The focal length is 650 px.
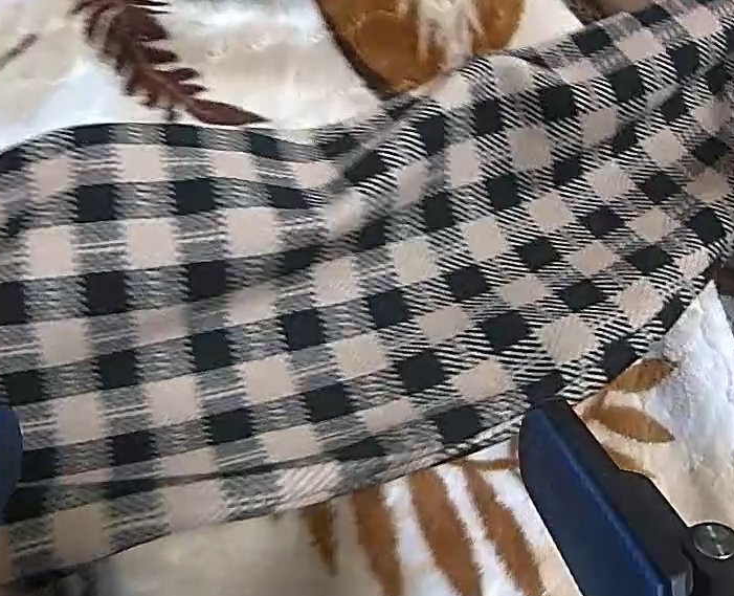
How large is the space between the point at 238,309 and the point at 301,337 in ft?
0.069

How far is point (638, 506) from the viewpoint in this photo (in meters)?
0.084

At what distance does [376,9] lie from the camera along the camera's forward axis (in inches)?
9.63

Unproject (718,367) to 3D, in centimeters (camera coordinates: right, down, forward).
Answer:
(11.8, 2.6, 19.3)

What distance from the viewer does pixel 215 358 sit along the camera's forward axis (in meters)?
0.187

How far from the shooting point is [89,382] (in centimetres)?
17.3

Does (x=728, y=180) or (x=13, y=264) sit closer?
(x=13, y=264)

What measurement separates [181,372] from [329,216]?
0.207 feet

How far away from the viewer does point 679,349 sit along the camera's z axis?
0.659ft

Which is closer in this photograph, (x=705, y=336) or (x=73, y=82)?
(x=705, y=336)

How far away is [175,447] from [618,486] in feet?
0.407

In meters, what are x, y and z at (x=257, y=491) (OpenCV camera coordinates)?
(-0.025, 0.047, 0.149)

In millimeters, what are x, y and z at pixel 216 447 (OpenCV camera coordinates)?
(-41, 42, 173)

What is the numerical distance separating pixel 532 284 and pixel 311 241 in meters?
0.073

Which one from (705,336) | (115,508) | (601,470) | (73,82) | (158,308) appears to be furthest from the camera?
(73,82)

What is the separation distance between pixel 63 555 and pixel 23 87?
7.67 inches

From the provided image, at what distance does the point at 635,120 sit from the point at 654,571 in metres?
0.185

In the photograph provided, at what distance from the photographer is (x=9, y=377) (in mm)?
159

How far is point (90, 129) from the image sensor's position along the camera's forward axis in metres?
0.175

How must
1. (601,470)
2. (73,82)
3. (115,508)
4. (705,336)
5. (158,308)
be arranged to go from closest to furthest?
(601,470) < (115,508) < (158,308) < (705,336) < (73,82)

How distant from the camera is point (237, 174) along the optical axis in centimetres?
18.6

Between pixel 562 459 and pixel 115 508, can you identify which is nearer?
pixel 562 459

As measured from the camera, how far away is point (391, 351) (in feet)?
0.639
